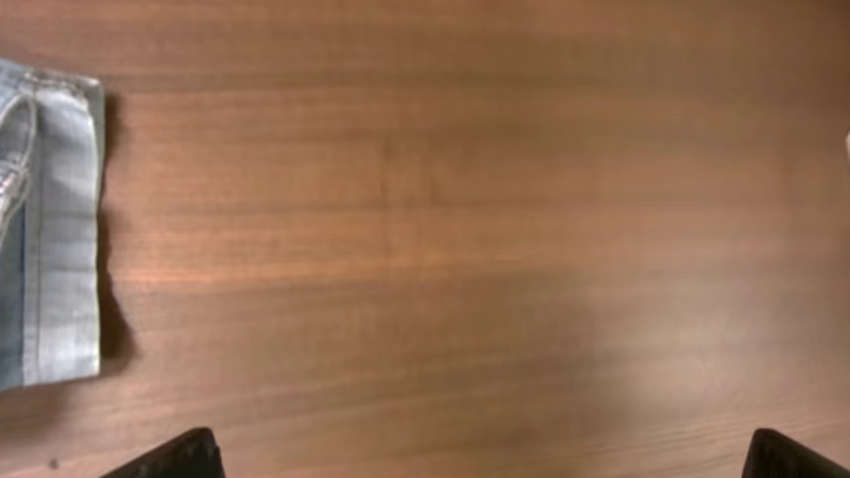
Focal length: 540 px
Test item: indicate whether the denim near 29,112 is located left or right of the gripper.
Going by the photo, left.

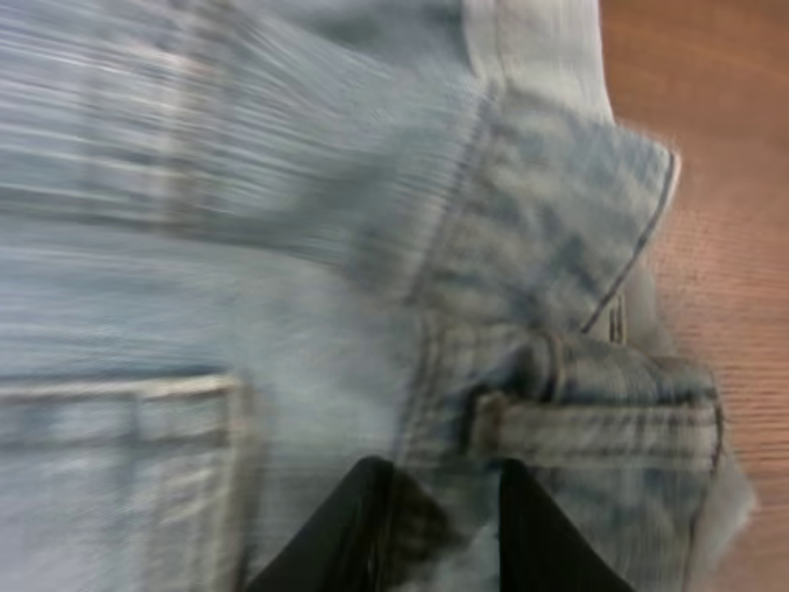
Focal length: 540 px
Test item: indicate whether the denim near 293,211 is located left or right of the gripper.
Going by the photo, left.

